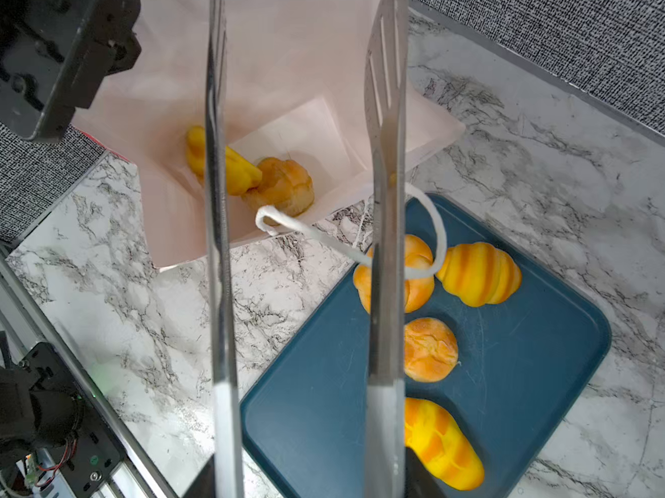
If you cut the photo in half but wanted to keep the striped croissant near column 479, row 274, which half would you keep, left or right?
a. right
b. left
a
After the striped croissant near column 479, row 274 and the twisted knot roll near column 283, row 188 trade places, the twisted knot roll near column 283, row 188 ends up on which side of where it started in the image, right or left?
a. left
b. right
b
